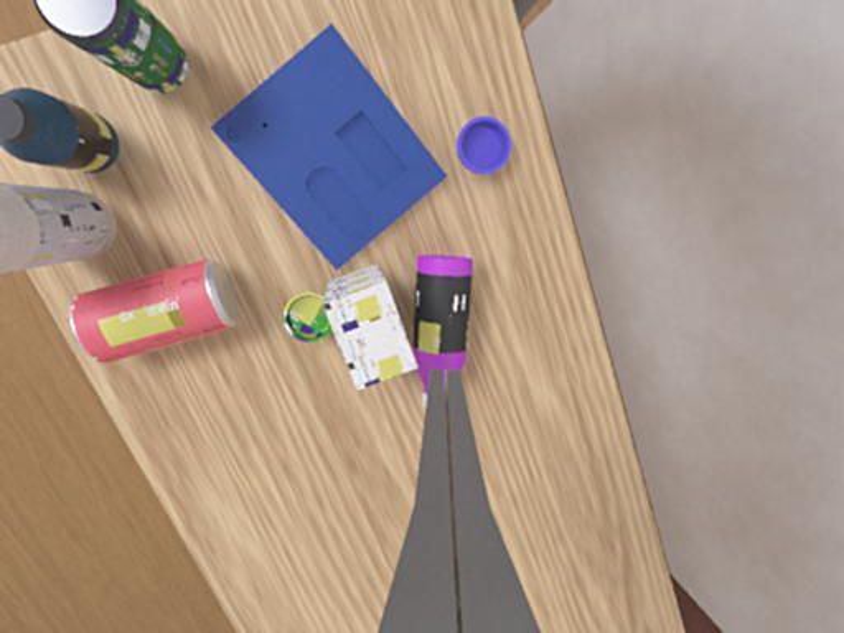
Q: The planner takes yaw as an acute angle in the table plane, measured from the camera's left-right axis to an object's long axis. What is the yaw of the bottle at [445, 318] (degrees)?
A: ~87 degrees
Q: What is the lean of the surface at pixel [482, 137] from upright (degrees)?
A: ~89 degrees
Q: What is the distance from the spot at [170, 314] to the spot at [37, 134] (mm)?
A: ~155 millimetres
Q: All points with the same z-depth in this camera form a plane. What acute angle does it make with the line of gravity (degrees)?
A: ~75 degrees
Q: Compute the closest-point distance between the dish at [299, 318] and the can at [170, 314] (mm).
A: ~41 millimetres
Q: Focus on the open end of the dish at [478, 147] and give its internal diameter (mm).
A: ~46 millimetres
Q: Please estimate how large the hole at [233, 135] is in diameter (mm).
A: ~13 millimetres
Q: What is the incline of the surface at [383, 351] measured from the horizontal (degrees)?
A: ~0 degrees
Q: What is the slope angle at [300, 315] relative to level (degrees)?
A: ~1 degree
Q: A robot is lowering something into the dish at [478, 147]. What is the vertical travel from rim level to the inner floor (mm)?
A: ~16 millimetres
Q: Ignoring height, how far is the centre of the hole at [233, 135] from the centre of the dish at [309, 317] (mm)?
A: ~182 millimetres
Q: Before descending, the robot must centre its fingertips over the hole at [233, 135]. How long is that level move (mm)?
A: ~188 millimetres
